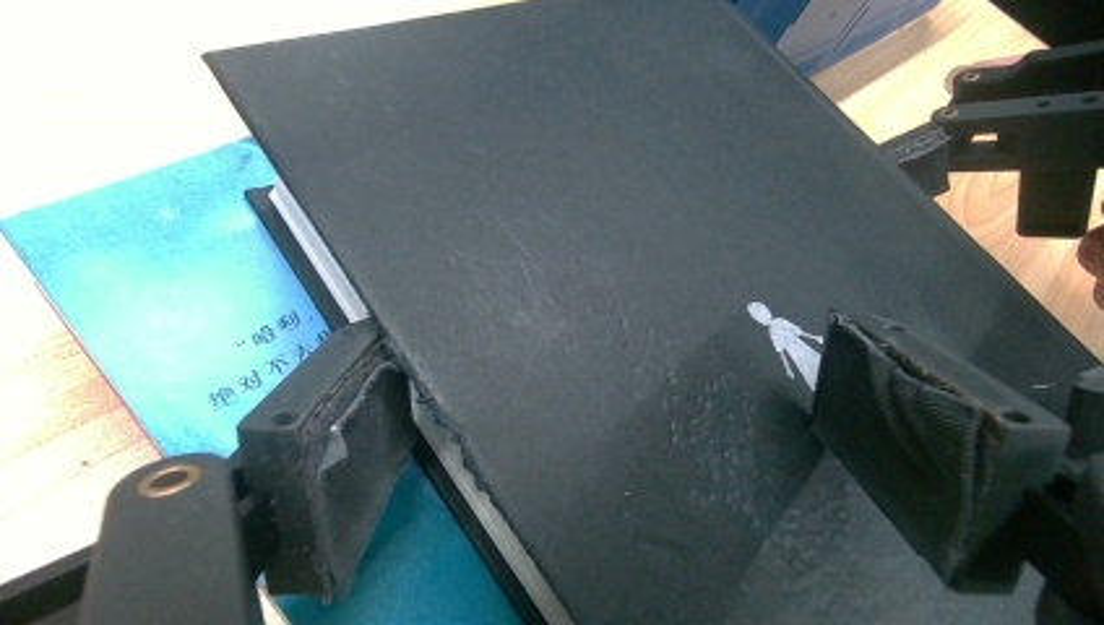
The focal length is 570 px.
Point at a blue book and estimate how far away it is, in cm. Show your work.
Pixel: (160, 324)
Edge pixels: (85, 346), (294, 273)
Span in pixels = sqrt((294 - 85)**2 + (346 - 273)**2) = 221 px
Actual span ~ 4.0 cm
Distance = focal length * actual span / span in pixels = 570 * 4.0 / 221 = 10.3 cm
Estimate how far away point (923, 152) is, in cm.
16.9
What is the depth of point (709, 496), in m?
0.083
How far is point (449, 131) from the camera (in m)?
0.104
